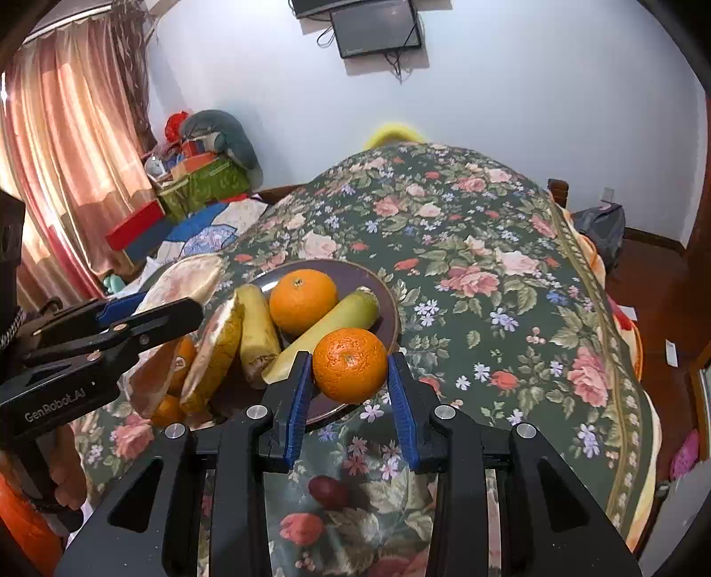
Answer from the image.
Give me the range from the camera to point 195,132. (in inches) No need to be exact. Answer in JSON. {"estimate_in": 52}
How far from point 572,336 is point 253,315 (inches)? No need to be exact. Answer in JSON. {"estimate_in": 12}
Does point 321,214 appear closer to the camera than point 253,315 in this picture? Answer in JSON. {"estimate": false}
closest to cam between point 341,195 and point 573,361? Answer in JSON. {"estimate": "point 573,361"}
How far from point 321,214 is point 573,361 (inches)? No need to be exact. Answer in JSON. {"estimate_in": 17}
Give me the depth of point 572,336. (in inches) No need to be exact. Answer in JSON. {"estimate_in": 8}
